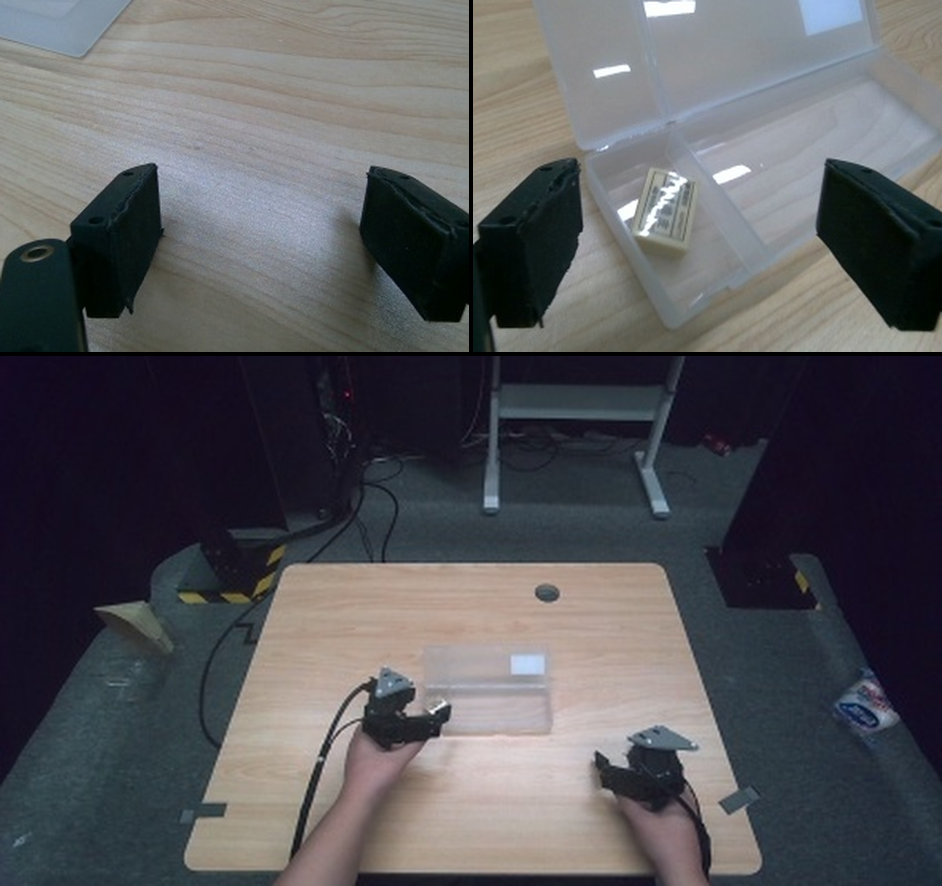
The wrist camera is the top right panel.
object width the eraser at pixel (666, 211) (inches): 0.9
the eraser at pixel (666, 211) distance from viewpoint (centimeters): 14.0
